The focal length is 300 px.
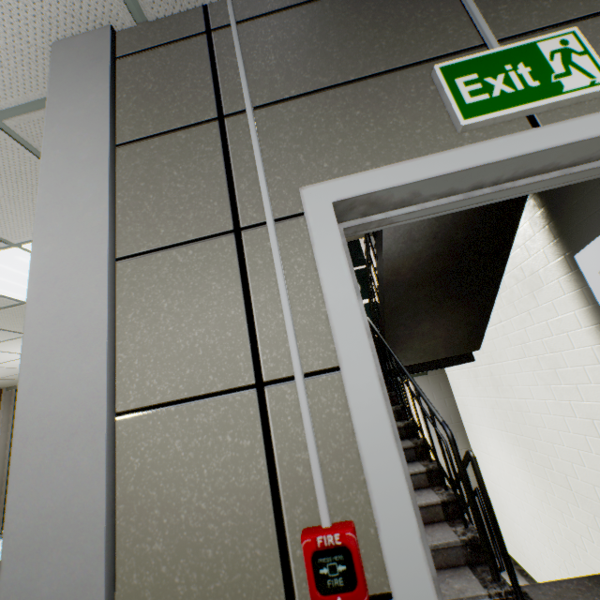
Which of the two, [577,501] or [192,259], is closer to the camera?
[192,259]

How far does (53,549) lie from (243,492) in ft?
1.62

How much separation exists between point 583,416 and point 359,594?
3618 millimetres

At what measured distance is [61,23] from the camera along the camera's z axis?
4.33 feet

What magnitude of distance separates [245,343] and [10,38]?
1.77 m

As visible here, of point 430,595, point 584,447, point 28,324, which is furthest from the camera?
point 584,447

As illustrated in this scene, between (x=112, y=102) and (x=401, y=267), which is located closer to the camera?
(x=112, y=102)

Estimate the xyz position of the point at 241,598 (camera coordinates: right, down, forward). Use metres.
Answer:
(-0.14, 0.69, 0.70)

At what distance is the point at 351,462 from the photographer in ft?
2.46

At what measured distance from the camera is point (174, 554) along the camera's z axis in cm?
74

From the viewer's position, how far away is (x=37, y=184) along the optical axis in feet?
6.84

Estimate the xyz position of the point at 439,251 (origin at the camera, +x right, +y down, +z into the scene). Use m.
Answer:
(1.59, -0.55, 3.42)

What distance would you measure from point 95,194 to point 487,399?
19.0 ft

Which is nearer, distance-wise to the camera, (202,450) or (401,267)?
(202,450)

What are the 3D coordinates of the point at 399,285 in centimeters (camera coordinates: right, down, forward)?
(123, -18, 370)

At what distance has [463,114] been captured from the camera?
0.96 metres

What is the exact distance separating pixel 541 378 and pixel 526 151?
3626 millimetres

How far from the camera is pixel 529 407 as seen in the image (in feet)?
12.6

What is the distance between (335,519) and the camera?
0.72 metres

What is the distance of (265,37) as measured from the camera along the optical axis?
124 cm

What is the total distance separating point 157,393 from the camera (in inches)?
34.1

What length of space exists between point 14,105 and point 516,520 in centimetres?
756

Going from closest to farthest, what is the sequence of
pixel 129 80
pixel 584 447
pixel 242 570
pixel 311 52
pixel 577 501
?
pixel 242 570 → pixel 311 52 → pixel 129 80 → pixel 584 447 → pixel 577 501
